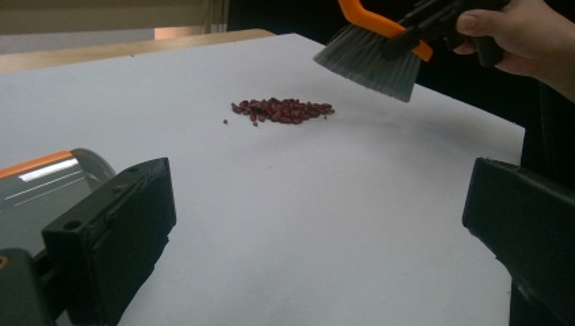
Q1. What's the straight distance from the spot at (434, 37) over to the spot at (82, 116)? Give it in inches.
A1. Close to 14.6 in.

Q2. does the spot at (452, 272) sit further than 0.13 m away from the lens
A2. yes

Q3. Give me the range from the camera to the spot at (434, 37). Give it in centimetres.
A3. It's about 31.9 cm away.

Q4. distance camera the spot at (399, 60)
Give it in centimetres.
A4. The camera is 35.2 cm from the spot at (399, 60).

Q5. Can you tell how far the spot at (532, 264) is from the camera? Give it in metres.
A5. The spot at (532, 264) sits about 0.068 m away.

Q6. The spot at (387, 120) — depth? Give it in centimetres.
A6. 41.4 cm.

